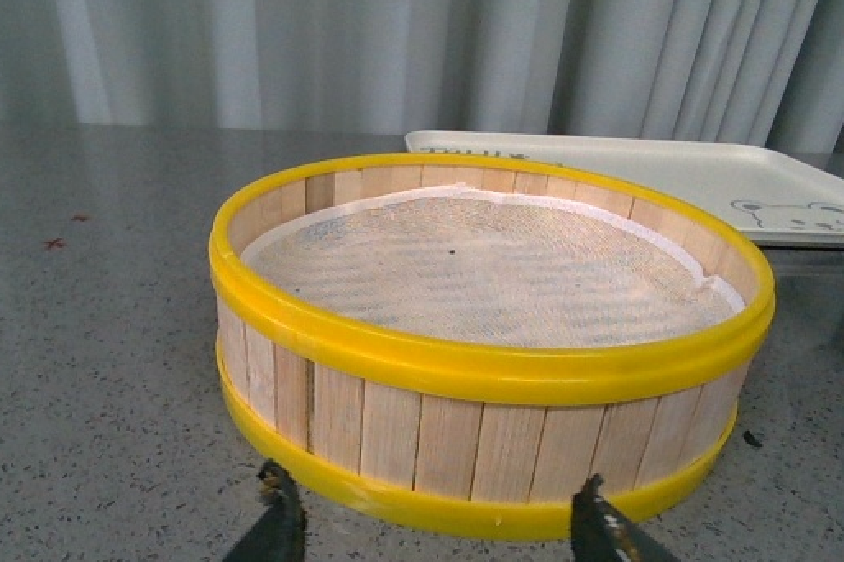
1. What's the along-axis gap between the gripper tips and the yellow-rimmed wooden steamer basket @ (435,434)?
Approx. 7.7 centimeters.
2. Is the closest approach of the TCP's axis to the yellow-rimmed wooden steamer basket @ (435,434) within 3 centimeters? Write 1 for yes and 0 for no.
0
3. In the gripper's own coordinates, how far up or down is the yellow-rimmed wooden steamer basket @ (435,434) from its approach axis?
4.0 centimeters down.
